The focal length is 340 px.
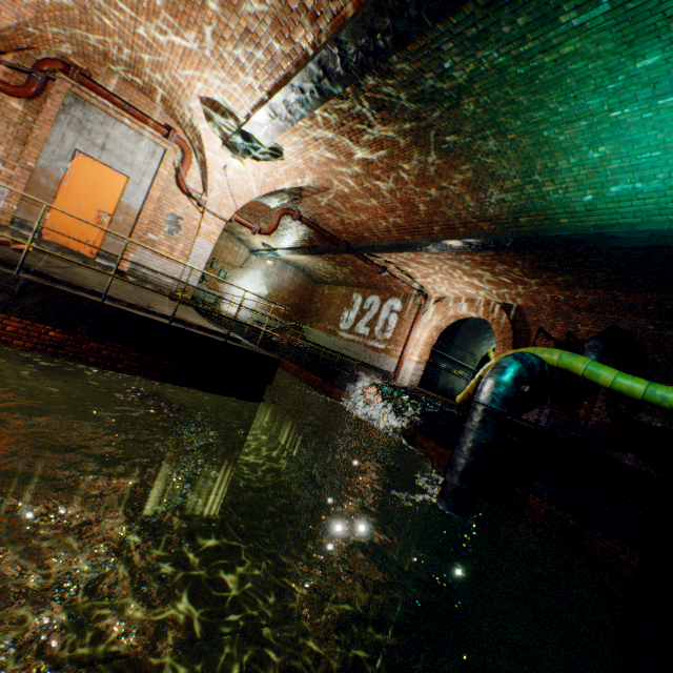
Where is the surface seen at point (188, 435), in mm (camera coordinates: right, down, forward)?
(-3425, 2304, 7801)

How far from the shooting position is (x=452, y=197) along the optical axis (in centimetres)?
718

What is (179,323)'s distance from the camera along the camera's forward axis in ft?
26.2

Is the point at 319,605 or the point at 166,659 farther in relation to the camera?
the point at 319,605

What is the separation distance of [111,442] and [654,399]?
406 inches

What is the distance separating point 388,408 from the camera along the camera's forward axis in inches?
464

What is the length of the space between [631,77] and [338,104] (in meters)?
3.79

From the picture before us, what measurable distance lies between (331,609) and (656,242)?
32.9 feet

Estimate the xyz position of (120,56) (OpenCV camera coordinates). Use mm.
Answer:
(-4423, -5735, 6887)

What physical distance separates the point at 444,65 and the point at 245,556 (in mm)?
10307

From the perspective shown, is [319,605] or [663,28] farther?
[319,605]

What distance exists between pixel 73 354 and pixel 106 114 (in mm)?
5534

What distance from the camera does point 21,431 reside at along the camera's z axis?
6.10 metres

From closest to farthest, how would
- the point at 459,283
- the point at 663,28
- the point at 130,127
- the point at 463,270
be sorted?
1. the point at 663,28
2. the point at 130,127
3. the point at 463,270
4. the point at 459,283

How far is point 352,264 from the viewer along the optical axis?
15773 millimetres

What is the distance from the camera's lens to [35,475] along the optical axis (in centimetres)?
633

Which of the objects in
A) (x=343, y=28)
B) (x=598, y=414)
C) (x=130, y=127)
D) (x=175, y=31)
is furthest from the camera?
(x=598, y=414)

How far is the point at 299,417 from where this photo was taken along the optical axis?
1544 cm

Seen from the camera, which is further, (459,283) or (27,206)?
(459,283)

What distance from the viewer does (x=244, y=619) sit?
689 cm

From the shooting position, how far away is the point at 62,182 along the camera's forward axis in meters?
7.46

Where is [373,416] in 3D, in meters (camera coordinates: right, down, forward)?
(1.36, 2.93, 12.27)

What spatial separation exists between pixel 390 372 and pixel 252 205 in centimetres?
870
